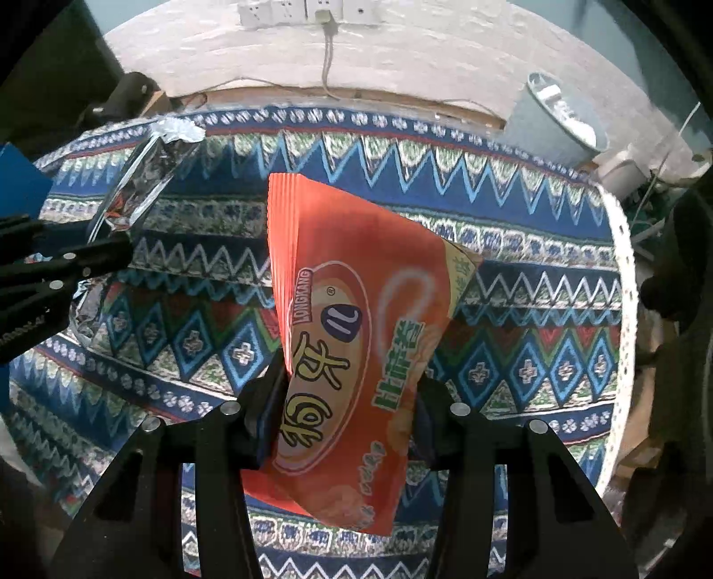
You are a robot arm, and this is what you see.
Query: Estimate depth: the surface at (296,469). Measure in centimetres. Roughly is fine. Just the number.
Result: 8
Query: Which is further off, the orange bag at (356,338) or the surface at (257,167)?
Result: surface at (257,167)
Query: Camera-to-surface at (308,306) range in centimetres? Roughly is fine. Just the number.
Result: 9
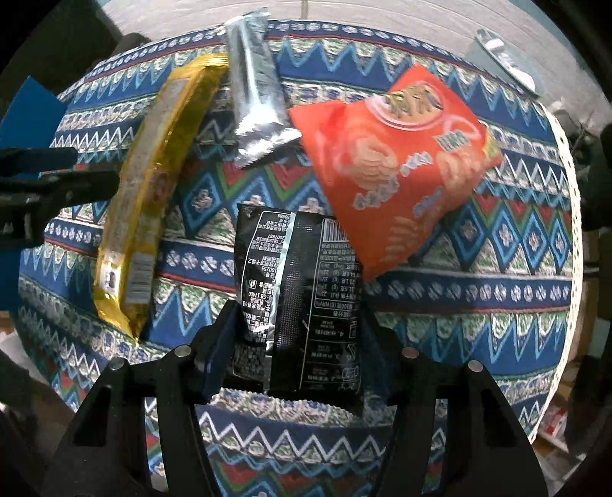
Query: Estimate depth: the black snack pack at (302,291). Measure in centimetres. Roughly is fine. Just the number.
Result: 10
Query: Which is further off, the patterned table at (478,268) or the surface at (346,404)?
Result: patterned table at (478,268)
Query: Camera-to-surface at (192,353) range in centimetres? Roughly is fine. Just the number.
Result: 7
